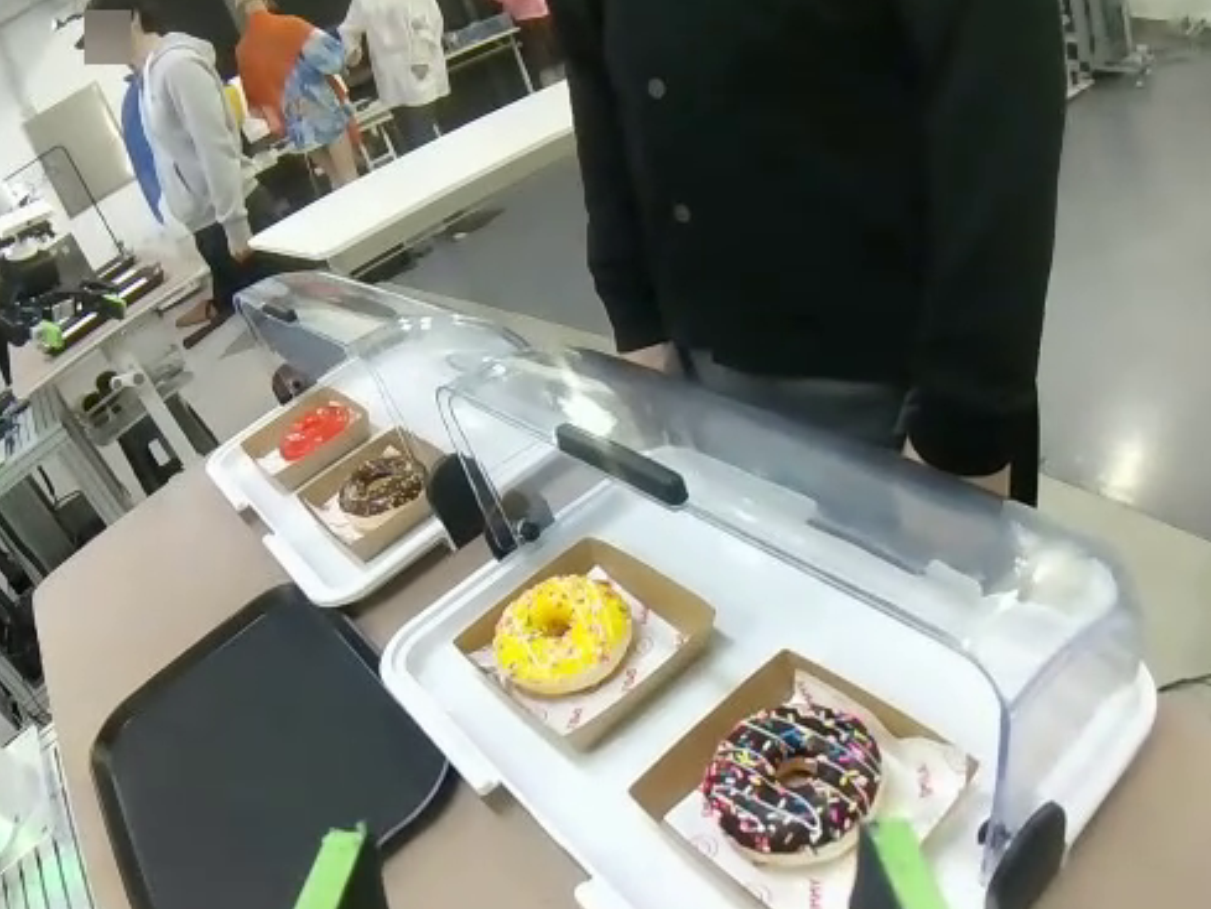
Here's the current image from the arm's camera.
the yellow donut z-depth (cm): 59
estimated 3D distance, the cardboard holder at column 689, row 613 to the black tray at column 271, row 741 (cm): 36
the yellow donut width estimate (cm): 9
